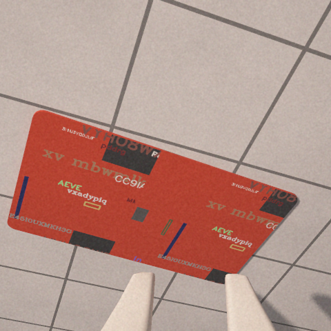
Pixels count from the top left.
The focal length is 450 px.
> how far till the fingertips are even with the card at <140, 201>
28 mm from the fingertips.
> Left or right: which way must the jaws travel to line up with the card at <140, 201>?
Confirmed: left.
